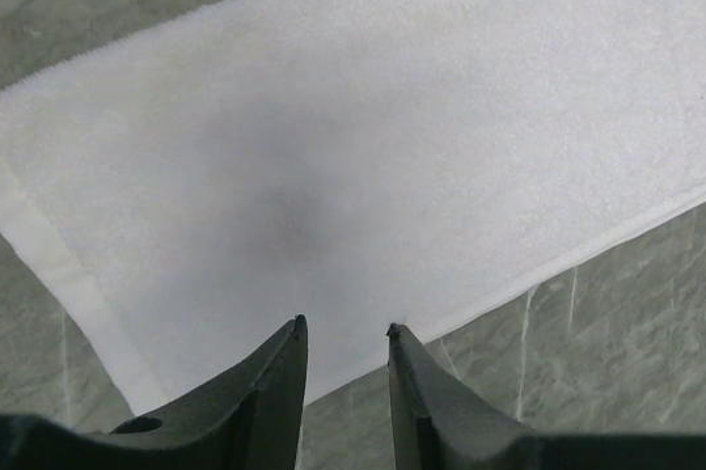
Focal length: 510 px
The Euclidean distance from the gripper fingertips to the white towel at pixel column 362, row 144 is 112 mm.
